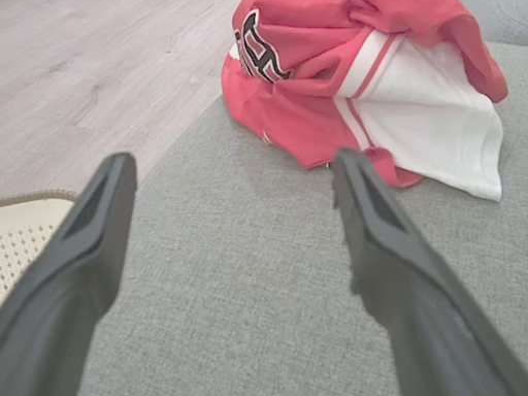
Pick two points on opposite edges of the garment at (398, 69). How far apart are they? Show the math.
True size ~ 18.7 cm
Opposite edges: (232, 48), (507, 84)
Size in pixels = sqrt((507 - 232)**2 + (84 - 48)**2) = 277 px
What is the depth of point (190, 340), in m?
0.25
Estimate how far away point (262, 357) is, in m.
0.24
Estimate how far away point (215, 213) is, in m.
0.31
